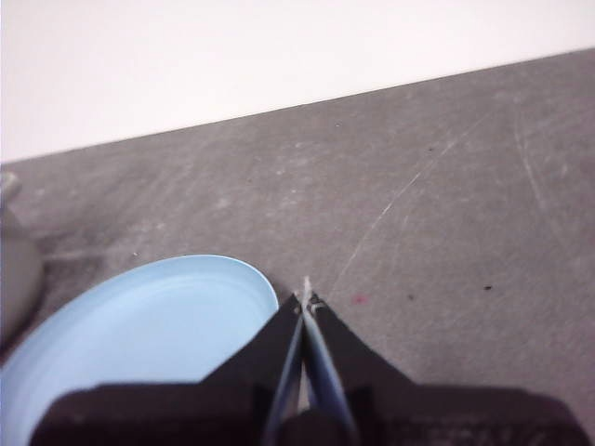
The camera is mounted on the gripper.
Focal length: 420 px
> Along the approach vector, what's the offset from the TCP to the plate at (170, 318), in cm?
Approximately 16.6 cm
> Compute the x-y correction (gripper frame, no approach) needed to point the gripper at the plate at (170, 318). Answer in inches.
4.2 in left, 4.7 in down
